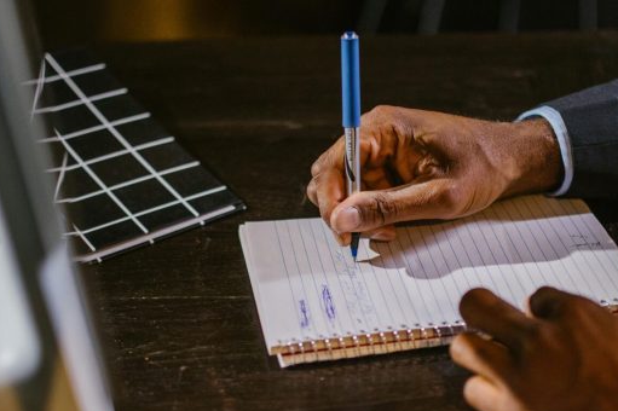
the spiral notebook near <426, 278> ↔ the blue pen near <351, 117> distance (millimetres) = 99
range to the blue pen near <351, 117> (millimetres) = 751
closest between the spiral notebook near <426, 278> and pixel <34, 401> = pixel <34, 401>
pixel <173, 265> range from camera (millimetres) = 787
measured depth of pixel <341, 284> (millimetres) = 755
